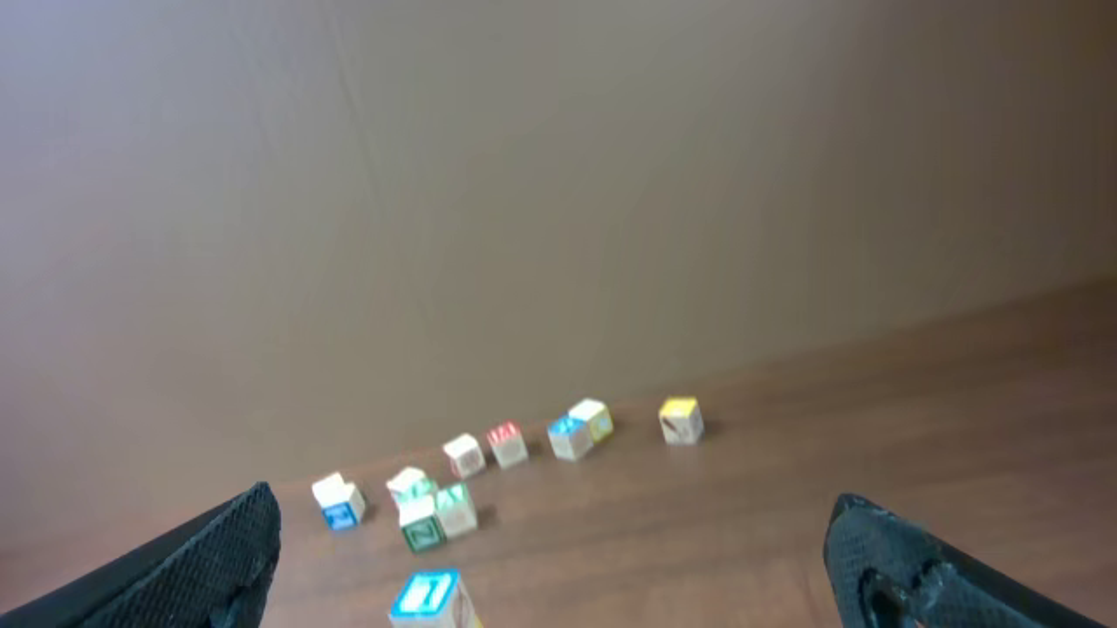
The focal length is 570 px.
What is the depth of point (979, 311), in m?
0.589
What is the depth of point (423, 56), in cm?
55.8
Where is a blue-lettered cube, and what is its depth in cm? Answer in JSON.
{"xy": [431, 604], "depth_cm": 28.7}
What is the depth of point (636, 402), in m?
0.630
